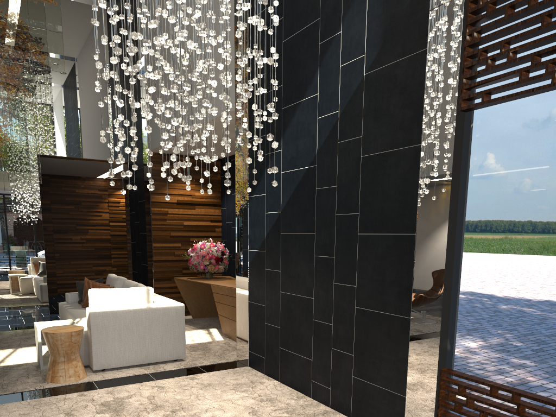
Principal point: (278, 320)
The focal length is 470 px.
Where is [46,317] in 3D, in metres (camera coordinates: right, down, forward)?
(-4.10, -0.06, 8.28)

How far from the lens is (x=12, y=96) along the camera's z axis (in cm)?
699

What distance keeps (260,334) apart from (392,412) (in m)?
1.96

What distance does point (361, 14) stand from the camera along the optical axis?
3.31m

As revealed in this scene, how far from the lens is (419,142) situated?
9.75 feet

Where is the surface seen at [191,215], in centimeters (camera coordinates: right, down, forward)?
(-153, -186, 826)

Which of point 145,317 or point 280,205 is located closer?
point 280,205

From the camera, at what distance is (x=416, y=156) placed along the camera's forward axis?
300 cm

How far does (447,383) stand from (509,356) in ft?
1.42

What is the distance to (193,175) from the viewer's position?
816cm

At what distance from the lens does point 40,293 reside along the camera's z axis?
8444 mm

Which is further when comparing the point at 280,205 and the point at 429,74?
the point at 280,205

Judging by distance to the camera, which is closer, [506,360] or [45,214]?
[506,360]

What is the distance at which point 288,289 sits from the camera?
14.5 feet

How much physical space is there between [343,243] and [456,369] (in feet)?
4.44

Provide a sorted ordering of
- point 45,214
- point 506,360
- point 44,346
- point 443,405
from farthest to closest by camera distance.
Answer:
point 45,214
point 44,346
point 443,405
point 506,360

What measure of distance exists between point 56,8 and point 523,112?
756cm

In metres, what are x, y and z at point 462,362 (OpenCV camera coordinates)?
(1.12, 0.25, 2.83)

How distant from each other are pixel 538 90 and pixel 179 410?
10.7ft

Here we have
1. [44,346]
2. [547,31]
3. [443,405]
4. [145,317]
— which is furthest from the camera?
[44,346]

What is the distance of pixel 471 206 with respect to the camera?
269cm

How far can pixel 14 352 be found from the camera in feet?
19.0

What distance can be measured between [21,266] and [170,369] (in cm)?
477
